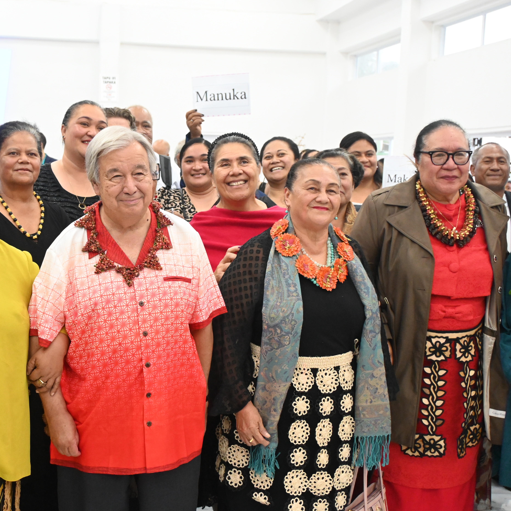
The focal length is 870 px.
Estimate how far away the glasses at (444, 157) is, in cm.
290.0
